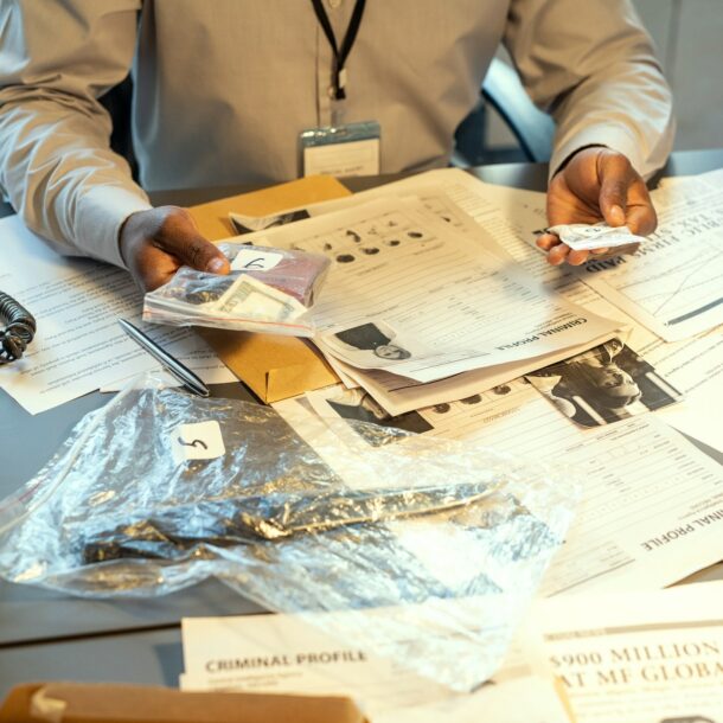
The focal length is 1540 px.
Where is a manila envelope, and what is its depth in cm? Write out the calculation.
Location: (269, 351)
Edge pixels: (264, 190), (272, 401)
Size in pixels = √((272 − 264)² + (401 − 190)²) = 211 px
True size ≈ 15.6 cm
Distance from the camera = focal length × true size / size in pixels = 1540 × 15.6 / 211 = 113.9 cm
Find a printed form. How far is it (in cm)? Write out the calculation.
Location: (428, 296)
Edge pixels: (247, 236), (609, 332)
Size in pixels = √((609 − 247)² + (332 − 236)²) = 375 px
True size ≈ 29.1 cm
Distance from the camera = focal length × true size / size in pixels = 1540 × 29.1 / 375 = 119.5 cm
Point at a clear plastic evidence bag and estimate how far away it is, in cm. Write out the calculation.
Location: (243, 292)
Edge pixels: (144, 306), (321, 282)
Size in pixels = √((321 − 144)² + (306 − 282)²) = 179 px
True size ≈ 12.9 cm
Distance from the camera = focal length × true size / size in pixels = 1540 × 12.9 / 179 = 111.0 cm
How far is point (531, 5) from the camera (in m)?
1.490
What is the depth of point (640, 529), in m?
0.977
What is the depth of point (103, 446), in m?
1.038
